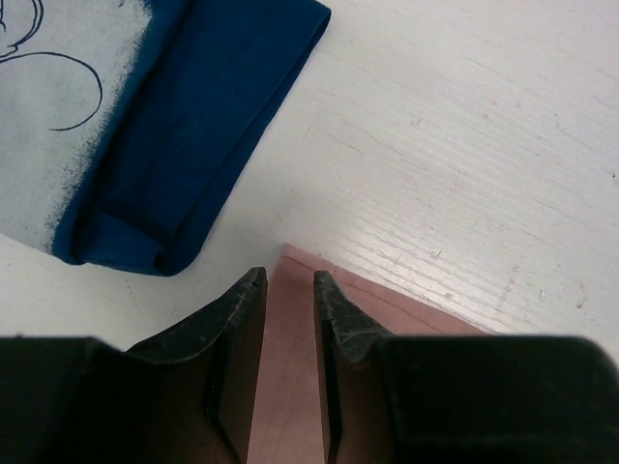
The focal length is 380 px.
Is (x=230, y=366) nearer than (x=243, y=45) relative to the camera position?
Yes

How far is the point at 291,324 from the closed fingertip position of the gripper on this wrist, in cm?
3.3

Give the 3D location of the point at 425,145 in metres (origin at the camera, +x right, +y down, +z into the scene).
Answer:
(0.056, -0.041, 0.173)

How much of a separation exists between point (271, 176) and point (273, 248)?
0.033 m

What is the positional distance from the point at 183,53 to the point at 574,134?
180 mm

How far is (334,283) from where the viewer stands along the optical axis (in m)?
0.127

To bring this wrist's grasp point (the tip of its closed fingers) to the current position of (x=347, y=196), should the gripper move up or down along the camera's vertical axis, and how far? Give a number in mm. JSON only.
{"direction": "up", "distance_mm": 35}

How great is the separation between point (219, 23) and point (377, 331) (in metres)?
0.153

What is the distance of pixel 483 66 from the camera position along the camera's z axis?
17.3 centimetres

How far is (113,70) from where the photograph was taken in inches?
5.92

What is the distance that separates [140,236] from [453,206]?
137mm

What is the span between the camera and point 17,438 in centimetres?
3.0

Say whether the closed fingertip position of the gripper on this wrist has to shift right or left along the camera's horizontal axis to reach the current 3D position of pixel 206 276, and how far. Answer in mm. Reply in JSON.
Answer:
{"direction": "left", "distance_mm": 39}

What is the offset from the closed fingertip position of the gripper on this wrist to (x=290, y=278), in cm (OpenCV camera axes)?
(0.0, 0.3, 2.4)

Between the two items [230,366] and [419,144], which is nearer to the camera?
[230,366]

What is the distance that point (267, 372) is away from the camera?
0.173 meters

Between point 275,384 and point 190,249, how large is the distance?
7.2 centimetres

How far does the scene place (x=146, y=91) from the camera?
0.164 metres

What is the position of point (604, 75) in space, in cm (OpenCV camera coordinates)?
(13.7, -7.3, 17.1)

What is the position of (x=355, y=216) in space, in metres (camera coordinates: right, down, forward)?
(0.024, -0.009, 0.173)

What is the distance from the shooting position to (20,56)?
152mm

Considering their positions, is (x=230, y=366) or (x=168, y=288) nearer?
(x=230, y=366)

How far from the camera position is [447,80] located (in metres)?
0.174

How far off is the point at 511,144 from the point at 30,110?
8.07 inches

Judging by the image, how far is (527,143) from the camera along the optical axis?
0.562 feet
